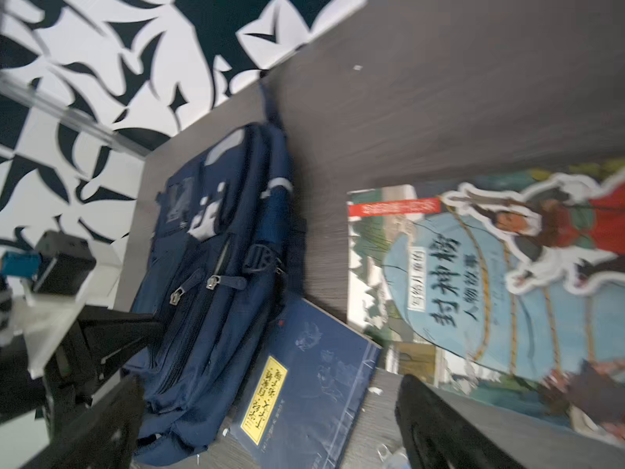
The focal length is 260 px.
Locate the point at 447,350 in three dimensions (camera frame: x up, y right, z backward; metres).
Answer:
(-0.095, 0.115, -0.250)

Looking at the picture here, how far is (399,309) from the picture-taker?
276 millimetres

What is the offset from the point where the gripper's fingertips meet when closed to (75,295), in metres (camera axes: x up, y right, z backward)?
(0.012, -0.144, -0.063)

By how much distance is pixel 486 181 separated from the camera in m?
0.24

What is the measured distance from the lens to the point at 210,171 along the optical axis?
1.276ft

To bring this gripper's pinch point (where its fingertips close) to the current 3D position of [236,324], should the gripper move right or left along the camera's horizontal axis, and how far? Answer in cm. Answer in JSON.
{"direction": "left", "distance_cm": 7.1}

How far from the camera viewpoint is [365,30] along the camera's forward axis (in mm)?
406

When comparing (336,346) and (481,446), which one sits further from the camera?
(336,346)

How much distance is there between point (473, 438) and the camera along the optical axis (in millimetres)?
69

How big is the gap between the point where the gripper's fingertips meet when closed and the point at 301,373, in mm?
239

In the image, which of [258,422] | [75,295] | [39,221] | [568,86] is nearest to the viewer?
[75,295]

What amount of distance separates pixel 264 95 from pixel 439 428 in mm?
531

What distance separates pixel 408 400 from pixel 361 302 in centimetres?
20.8

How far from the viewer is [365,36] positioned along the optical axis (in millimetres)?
402

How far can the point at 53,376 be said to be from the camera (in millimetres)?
163

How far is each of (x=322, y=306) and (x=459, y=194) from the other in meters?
0.18

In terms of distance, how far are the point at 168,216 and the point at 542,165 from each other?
490mm

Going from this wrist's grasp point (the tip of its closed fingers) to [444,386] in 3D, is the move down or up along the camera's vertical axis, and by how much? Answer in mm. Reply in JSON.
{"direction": "down", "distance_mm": 71}

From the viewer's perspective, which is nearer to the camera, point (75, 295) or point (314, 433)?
point (75, 295)

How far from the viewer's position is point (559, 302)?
0.730 ft

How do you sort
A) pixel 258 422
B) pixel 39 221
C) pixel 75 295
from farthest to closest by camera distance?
pixel 39 221
pixel 258 422
pixel 75 295

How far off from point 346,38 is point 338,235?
301 millimetres

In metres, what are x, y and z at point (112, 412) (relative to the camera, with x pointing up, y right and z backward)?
(-0.045, -0.054, -0.064)

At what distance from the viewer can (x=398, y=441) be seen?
0.25m

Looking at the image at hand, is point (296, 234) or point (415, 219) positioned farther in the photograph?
point (296, 234)

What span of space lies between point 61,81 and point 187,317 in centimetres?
70.8

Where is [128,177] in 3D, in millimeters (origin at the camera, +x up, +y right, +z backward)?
(174, -602, -778)
